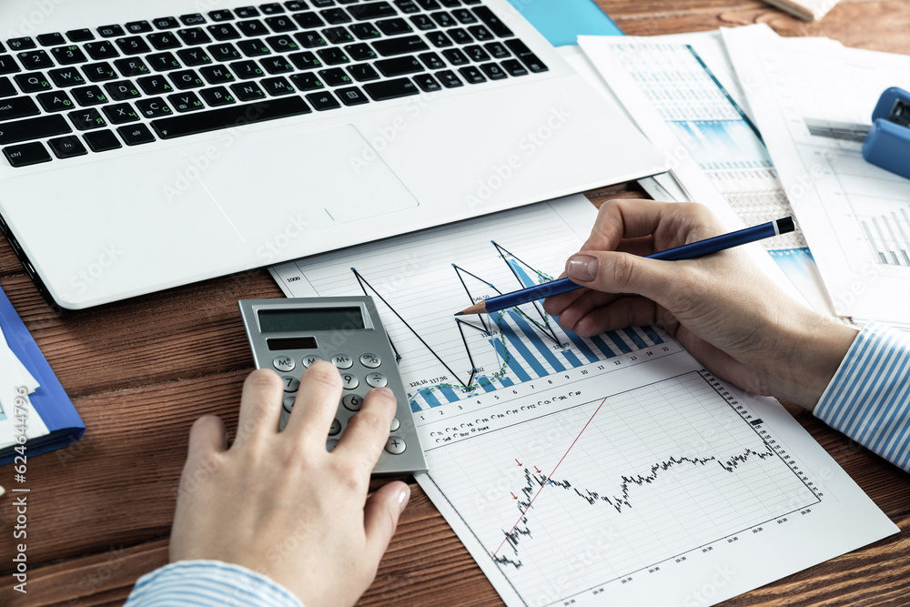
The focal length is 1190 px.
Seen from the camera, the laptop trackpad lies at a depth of 60.2 cm.
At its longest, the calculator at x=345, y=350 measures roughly 11.2 cm.
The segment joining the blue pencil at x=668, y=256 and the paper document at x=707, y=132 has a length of 18.3 cm.
